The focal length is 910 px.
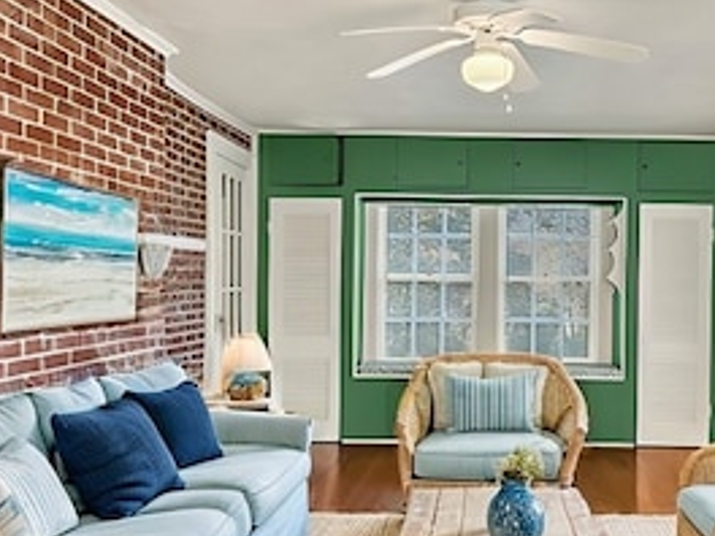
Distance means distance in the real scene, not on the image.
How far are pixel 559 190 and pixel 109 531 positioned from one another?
4993 mm

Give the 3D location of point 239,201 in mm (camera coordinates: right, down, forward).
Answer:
(-878, -500, 7249)

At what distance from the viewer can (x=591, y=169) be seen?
23.5 feet

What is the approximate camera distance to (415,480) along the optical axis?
4.68m

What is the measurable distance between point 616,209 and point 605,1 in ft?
12.1

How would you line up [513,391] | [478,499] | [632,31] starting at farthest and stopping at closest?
[513,391] > [632,31] > [478,499]

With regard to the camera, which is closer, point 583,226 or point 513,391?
point 513,391

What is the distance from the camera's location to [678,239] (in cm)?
708

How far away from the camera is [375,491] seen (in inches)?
227

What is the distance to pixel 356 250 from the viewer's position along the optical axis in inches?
292

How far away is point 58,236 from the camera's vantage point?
3889mm

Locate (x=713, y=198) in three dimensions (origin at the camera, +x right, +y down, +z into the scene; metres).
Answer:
(2.88, -0.56, 7.05)

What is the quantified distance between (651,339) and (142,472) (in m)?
4.81

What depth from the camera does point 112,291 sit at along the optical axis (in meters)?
4.38

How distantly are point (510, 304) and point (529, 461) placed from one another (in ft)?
14.9

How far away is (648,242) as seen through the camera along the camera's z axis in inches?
279

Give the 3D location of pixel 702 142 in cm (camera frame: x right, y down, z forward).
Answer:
(279, -102, 708)

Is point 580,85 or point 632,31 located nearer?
point 632,31

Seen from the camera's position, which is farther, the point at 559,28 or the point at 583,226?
the point at 583,226

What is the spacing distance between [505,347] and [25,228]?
454cm

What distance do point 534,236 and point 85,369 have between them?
13.8 feet

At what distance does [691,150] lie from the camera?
7077 millimetres

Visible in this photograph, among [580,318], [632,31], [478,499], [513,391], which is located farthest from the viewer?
[580,318]
